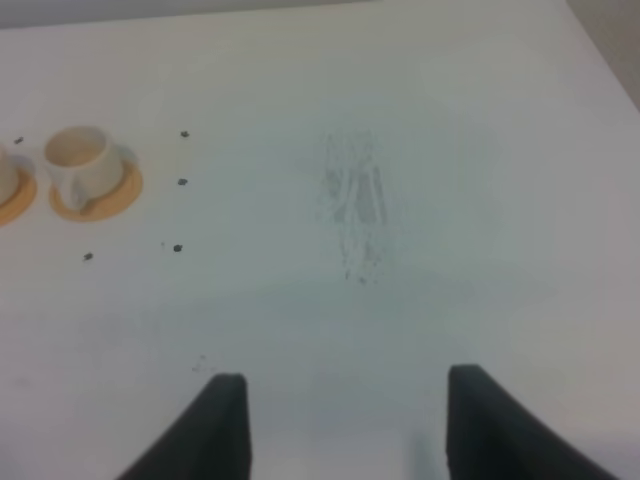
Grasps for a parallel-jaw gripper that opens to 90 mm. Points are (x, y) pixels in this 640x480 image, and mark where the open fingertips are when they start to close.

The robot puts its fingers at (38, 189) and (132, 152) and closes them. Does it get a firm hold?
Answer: Yes

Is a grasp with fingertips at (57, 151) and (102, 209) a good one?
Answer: Yes

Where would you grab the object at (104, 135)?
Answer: [[41, 193], [135, 159]]

